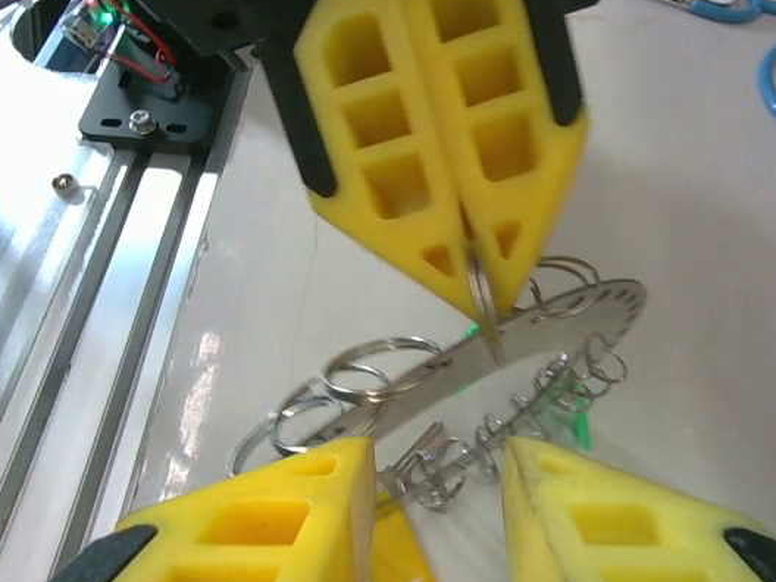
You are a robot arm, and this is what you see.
> The arm sets a ruler down so it separates the yellow-headed key at [399, 562] from the green-headed key at [579, 419]. Which side of the ruler is the yellow-headed key at [399, 562] on in the image, right or left?
1: right 2: left
2
> Measuring sideways from the green-headed key at [579, 419], which edge of the frame, right or left, could a ruler reach in the shortest distance?
1: right 2: left
1
